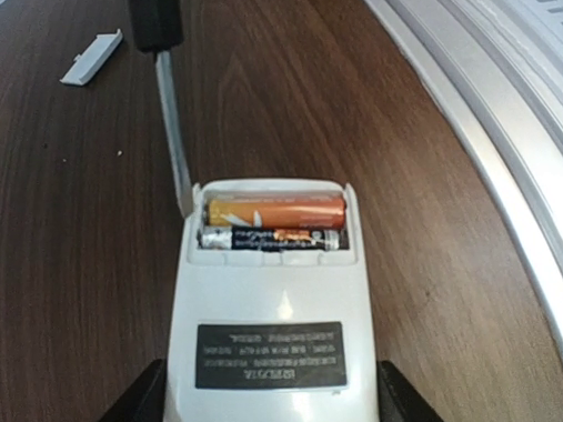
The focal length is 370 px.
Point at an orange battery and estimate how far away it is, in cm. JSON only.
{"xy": [295, 210], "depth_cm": 11.5}
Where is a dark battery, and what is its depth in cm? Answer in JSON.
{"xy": [269, 240], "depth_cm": 11.0}
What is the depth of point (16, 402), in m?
0.129
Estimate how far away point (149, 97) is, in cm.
20.1
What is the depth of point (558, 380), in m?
0.088
